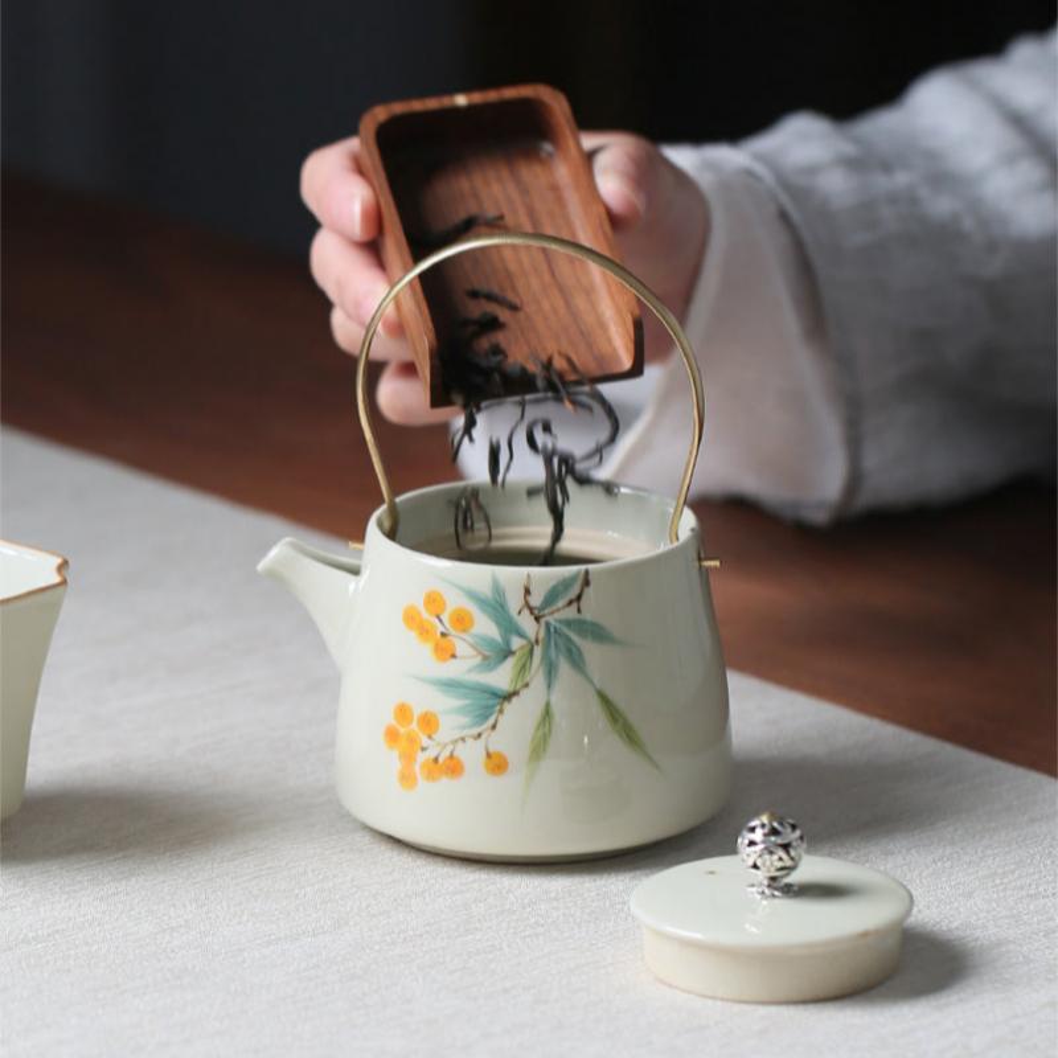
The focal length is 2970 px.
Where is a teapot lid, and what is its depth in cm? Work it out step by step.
Location: (771, 922)
Opposite edges: (634, 914), (903, 922)
Size in pixels = sqrt((903 - 634)**2 + (922 - 914)**2) = 269 px
True size ~ 6.3 cm
Distance from the camera = focal length * true size / size in pixels = 2970 * 6.3 / 269 = 69.6 cm
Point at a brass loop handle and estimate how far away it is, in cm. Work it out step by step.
Location: (541, 245)
Opposite edges: (361, 351), (692, 351)
Size in pixels = 692 - 361 = 331 px
True size ~ 8.4 cm
Distance from the camera = focal length * true size / size in pixels = 2970 * 8.4 / 331 = 75.4 cm
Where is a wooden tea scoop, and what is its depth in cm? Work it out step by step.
Location: (497, 196)
Opposite edges: (429, 101), (569, 376)
Size in pixels = sqrt((569 - 429)**2 + (376 - 101)**2) = 309 px
True size ~ 9.2 cm
Distance from the camera = focal length * true size / size in pixels = 2970 * 9.2 / 309 = 88.4 cm
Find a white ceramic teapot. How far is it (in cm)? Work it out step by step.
Location: (524, 656)
Opposite edges: (407, 275), (582, 852)
Size in pixels = sqrt((582 - 407)**2 + (852 - 275)**2) = 603 px
True size ~ 15.3 cm
Distance from the camera = focal length * true size / size in pixels = 2970 * 15.3 / 603 = 75.4 cm
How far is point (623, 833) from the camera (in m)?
0.757
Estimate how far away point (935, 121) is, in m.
1.120
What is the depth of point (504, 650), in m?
0.744
